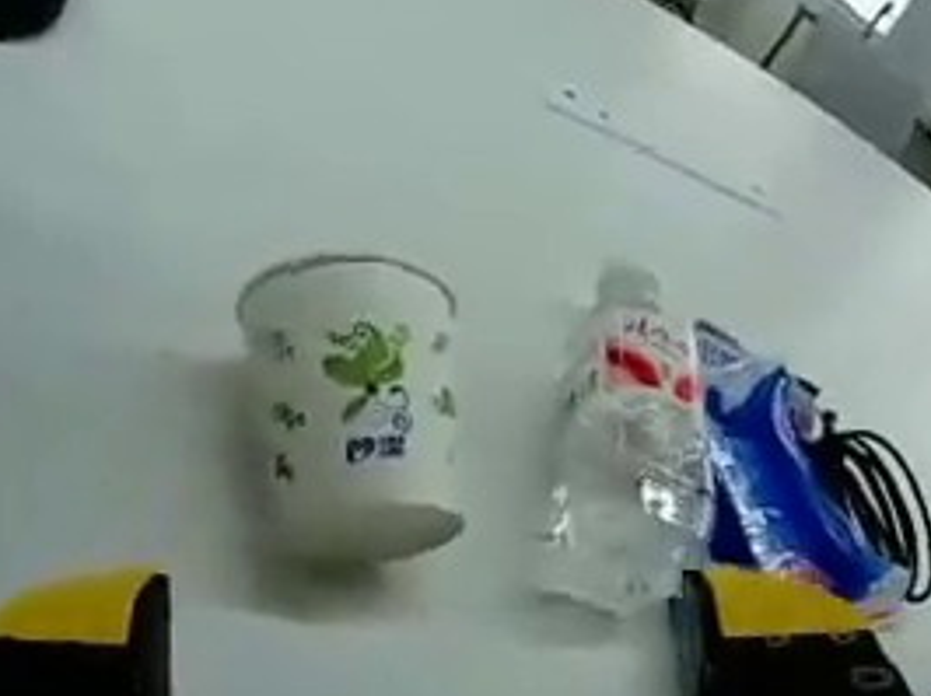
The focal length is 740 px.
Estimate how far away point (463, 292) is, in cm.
35.0
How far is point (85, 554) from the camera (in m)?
0.184
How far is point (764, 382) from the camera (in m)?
0.339
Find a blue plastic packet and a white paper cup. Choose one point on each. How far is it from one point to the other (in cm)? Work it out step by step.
Blue plastic packet: pixel (778, 522), depth ≈ 28.6 cm
White paper cup: pixel (351, 365), depth ≈ 20.7 cm
Gap across the image ≈ 19.9 cm
Depth gap = 28.6 − 20.7 = 7.9 cm
Straight-line distance = √(gap across the image² + depth gap²) = √(19.9² + 7.9²) = 21.4 cm
